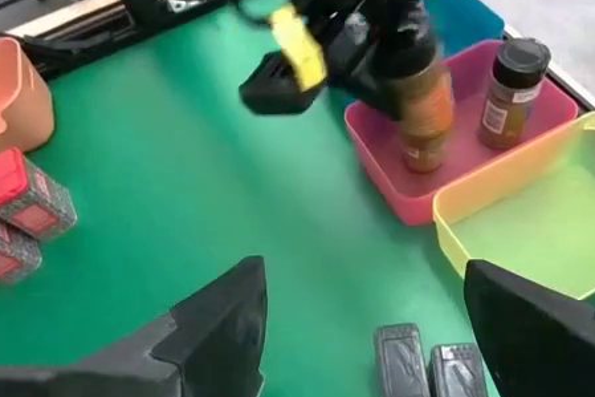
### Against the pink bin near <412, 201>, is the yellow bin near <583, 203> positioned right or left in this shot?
right

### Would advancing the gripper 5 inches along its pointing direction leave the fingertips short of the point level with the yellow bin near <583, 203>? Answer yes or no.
Yes

